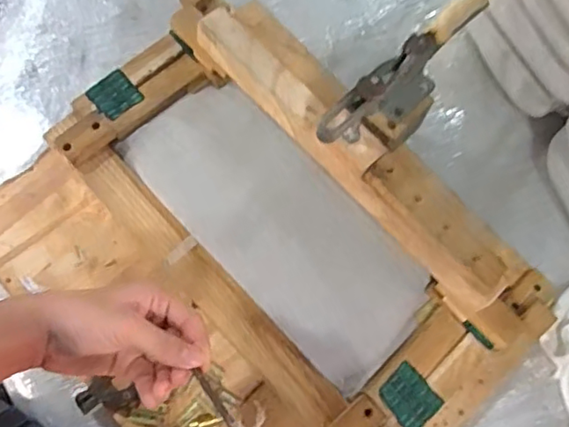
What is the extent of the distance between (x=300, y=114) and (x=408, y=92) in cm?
11.9

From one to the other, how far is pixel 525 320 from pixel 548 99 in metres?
0.27

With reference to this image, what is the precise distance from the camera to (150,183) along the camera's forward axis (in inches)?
25.31

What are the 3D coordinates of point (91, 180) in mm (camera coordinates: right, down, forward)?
(-207, -36, 643)

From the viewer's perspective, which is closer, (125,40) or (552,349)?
(552,349)

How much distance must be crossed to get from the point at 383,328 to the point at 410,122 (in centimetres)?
21.5

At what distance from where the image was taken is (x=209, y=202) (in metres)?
0.63

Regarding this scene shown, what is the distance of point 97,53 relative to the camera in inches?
29.78

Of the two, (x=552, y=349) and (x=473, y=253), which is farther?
(x=552, y=349)

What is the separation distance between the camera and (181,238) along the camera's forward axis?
63.1 centimetres

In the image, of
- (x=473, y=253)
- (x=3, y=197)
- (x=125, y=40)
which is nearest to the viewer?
(x=473, y=253)

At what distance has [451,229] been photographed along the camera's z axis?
0.56 metres

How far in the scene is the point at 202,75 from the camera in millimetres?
687

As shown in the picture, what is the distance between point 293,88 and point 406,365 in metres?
0.30

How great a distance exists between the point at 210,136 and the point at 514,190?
14.60 inches

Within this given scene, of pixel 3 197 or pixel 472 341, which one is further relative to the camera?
pixel 3 197

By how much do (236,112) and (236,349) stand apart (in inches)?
9.87

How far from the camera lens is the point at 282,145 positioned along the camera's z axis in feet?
2.08

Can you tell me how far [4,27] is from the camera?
2.520 ft

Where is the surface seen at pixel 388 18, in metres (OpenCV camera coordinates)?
(0.136, -0.254, 0.777)

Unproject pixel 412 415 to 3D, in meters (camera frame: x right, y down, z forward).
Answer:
(0.125, 0.198, 0.584)

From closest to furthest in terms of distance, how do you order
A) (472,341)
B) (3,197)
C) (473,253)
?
(473,253) < (472,341) < (3,197)

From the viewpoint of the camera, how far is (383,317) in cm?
60.1
